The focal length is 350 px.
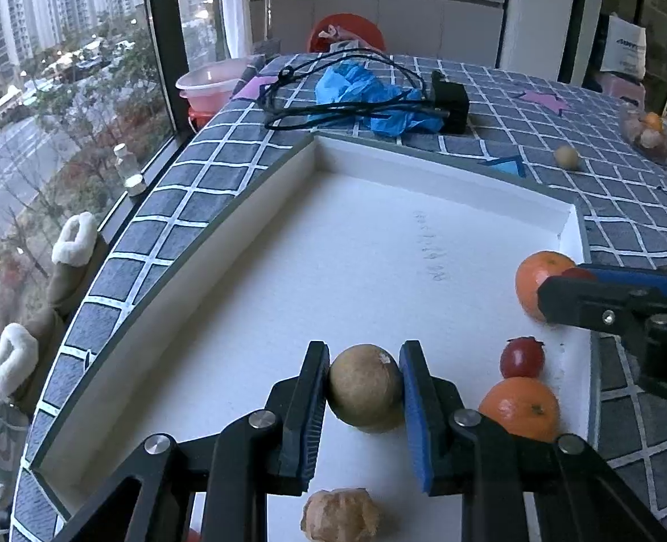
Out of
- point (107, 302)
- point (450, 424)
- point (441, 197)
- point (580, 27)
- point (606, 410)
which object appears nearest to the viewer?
point (450, 424)

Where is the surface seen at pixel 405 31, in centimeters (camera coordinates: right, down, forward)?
(29.1, -104.2, 123.9)

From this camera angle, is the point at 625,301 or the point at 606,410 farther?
the point at 606,410

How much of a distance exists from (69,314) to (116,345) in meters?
0.707

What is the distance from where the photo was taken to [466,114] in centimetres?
30.9

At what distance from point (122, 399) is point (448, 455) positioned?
152 millimetres

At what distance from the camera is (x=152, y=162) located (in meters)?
1.068

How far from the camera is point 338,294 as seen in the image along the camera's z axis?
0.193m

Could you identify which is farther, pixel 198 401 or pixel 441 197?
pixel 441 197

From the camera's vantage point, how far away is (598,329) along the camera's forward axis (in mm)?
95

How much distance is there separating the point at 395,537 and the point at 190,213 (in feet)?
0.786

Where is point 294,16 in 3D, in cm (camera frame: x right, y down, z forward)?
(-19.3, -108.9, 121.6)

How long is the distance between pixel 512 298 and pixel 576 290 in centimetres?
7.9

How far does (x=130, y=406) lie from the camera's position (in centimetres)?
14.7

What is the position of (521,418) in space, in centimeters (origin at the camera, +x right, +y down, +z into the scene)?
(7.0, 5.7, 11.1)

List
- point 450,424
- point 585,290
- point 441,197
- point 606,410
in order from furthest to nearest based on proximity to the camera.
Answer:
point 441,197
point 606,410
point 585,290
point 450,424

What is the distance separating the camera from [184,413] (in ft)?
0.482

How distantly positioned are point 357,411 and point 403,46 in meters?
1.601

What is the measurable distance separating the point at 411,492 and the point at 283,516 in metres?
0.054

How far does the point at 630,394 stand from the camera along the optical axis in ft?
0.440

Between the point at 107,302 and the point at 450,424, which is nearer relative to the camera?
the point at 450,424

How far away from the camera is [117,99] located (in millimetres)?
902

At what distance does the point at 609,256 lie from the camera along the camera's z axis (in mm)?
204
